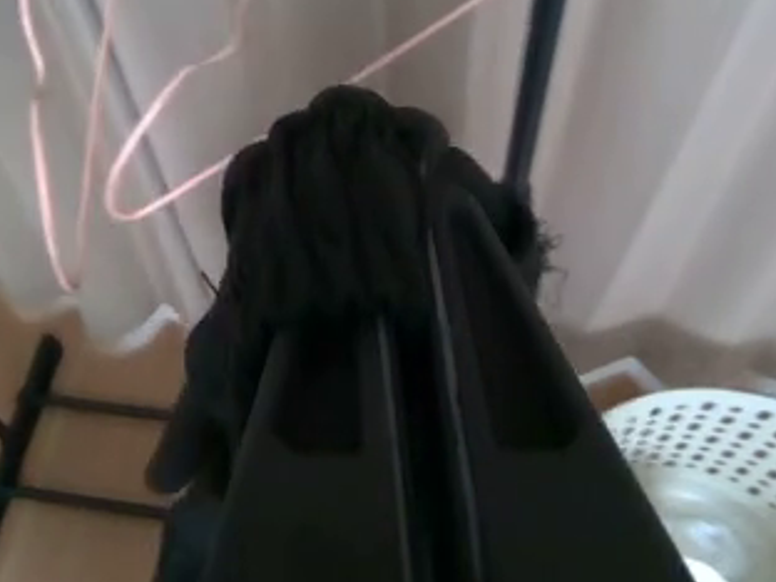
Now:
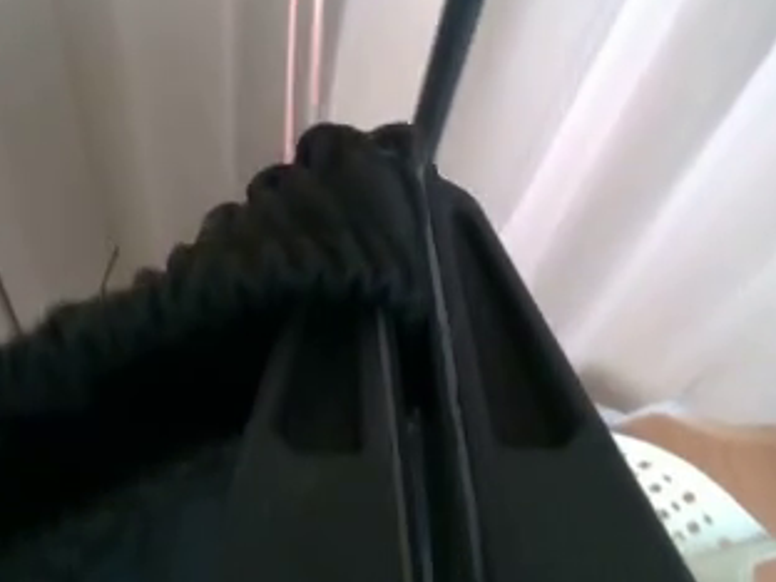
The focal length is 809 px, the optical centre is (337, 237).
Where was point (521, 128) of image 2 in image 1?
[675, 75]
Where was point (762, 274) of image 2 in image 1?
out of view
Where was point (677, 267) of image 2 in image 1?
out of view
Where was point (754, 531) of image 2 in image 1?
out of view
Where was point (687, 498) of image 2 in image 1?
out of view
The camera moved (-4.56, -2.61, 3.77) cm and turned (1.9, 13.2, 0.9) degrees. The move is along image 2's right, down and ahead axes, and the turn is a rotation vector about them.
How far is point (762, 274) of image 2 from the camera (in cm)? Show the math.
Same point in image 1: out of view, so can't triangulate
Estimated depth: about 105.1 cm
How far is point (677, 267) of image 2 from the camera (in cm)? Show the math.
Same point in image 1: out of view, so can't triangulate
Estimated depth: about 103.4 cm
